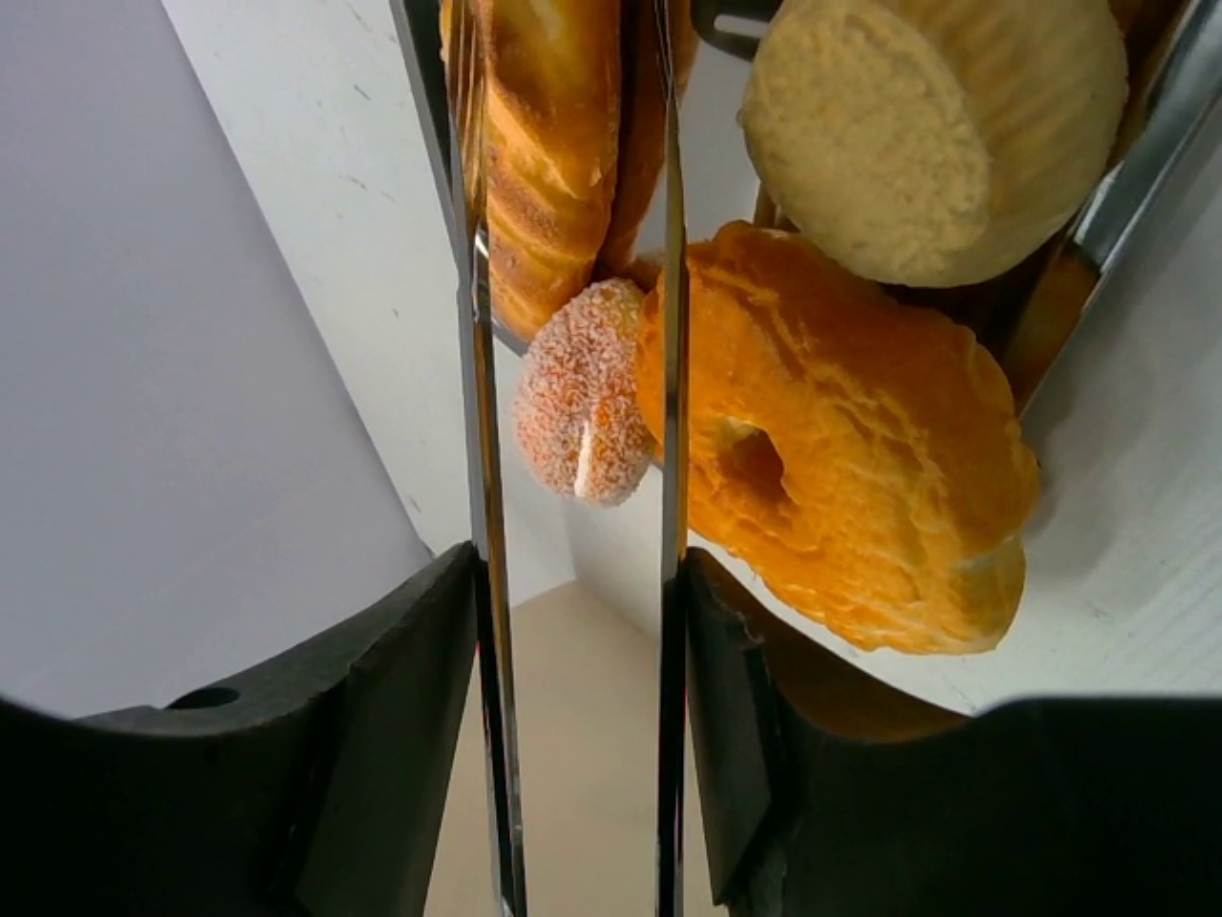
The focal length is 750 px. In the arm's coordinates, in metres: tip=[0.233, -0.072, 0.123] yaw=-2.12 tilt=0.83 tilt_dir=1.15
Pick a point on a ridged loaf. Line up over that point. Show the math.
Ridged loaf: pixel (547, 134)
Where the gripper would land: (800, 378)
Gap right in the image ≈ -0.105 m
Gap up in the image ≈ 0.007 m
Image right, in the arm's axes = (cos(yaw), sin(yaw)) = (cos(-2.12), sin(-2.12)) = (-0.522, -0.853)
Image up, in the arm's axes = (-sin(yaw), cos(yaw)) = (0.853, -0.522)
Move = gap right * image right + gap up * image up = -0.105 * (-0.522, -0.853) + 0.007 * (0.853, -0.522) = (0.061, 0.086) m
Goal = tip + move = (0.233, -0.072) + (0.061, 0.086) = (0.294, 0.014) m
Distance to move = sqrt(0.061^2 + 0.086^2) = 0.105 m
Lined up already (within 0.02 m)? 0.105 >= 0.02, so no
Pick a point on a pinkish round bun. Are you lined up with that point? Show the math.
Pinkish round bun: pixel (581, 392)
Where the gripper would land: (800, 378)
Gap right in the image ≈ -0.084 m
Gap up in the image ≈ -0.082 m
Image right, in the arm's axes = (cos(yaw), sin(yaw)) = (cos(-2.12), sin(-2.12)) = (-0.522, -0.853)
Image up, in the arm's axes = (-sin(yaw), cos(yaw)) = (0.853, -0.522)
Move = gap right * image right + gap up * image up = -0.084 * (-0.522, -0.853) + (-0.082) * (0.853, -0.522) = (-0.026, 0.114) m
Goal = tip + move = (0.233, -0.072) + (-0.026, 0.114) = (0.207, 0.042) m
Distance to move = sqrt((-0.026)^2 + 0.114^2) = 0.117 m
Lined up (within 0.02 m)? 0.117 >= 0.02, so no
